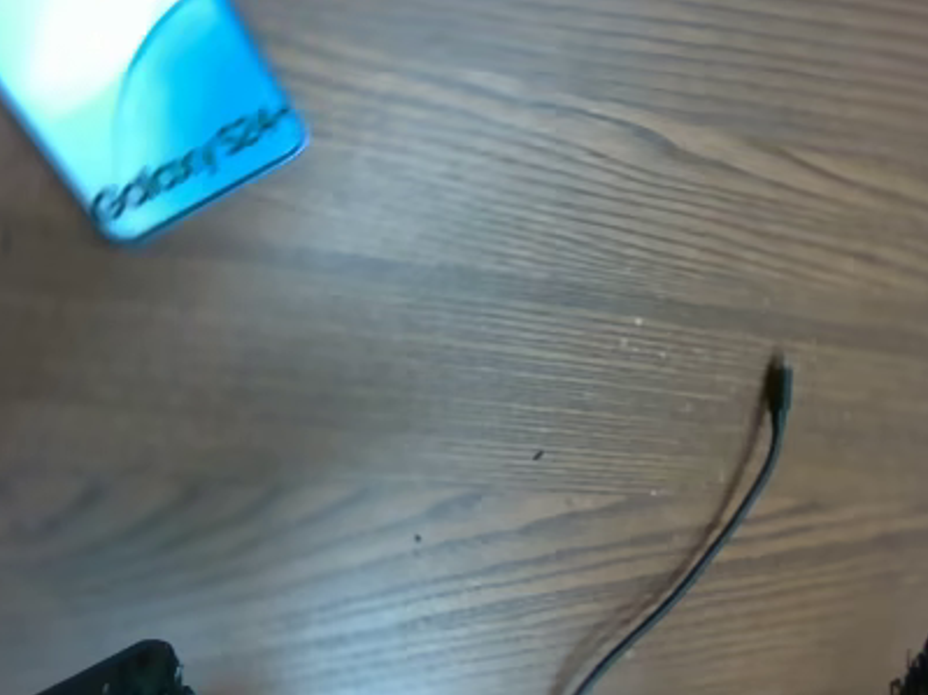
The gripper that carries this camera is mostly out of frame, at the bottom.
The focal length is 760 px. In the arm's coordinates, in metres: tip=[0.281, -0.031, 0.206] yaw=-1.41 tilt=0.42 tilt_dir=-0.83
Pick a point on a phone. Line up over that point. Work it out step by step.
Phone: pixel (133, 82)
Going straight down, the gripper lands at: (362, 380)
Gap right in the image ~ -0.068 m
Gap up in the image ~ 0.101 m
Image right, in the arm's axes = (cos(yaw), sin(yaw)) = (cos(-1.41), sin(-1.41)) = (0.160, -0.987)
Image up, in the arm's axes = (-sin(yaw), cos(yaw)) = (0.987, 0.160)
Move = gap right * image right + gap up * image up = -0.068 * (0.160, -0.987) + 0.101 * (0.987, 0.160) = (0.089, 0.083) m
Goal = tip + move = (0.281, -0.031) + (0.089, 0.083) = (0.370, 0.052) m
Distance to move = sqrt(0.089**2 + 0.083**2) = 0.122 m
Lined up already (within 0.02 m)? 0.122 >= 0.02, so no
